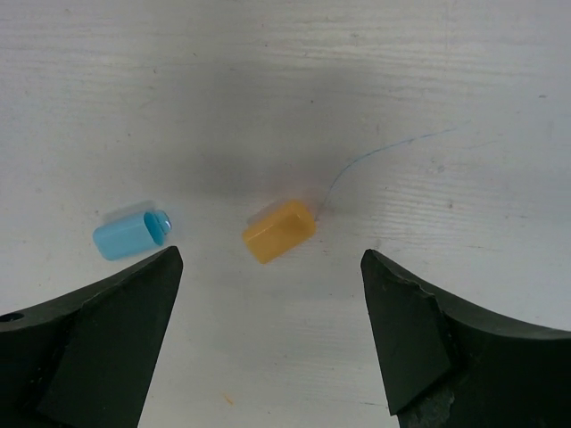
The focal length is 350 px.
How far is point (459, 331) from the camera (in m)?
0.07
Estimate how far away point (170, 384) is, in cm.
27.5
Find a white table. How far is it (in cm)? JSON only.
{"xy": [446, 88], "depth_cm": 17.8}
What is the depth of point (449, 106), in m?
0.18
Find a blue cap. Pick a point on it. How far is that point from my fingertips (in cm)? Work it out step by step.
Where the fingertips would meet: at (270, 258), depth: about 14.9 cm
Blue cap: at (129, 234), depth: about 21.1 cm
Forward = object depth - fingertip depth = 21.1 - 14.9 = 6.2 cm
Right of the fingertips: about -8.8 cm
Down from the fingertips: about -0.7 cm
Total distance = sqrt(forward^2 + right^2 + down^2) = sqrt(6.2^2 + (-8.8)^2 + (-0.7)^2) = 10.8 cm
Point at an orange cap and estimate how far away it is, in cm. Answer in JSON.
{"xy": [277, 230], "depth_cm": 20.0}
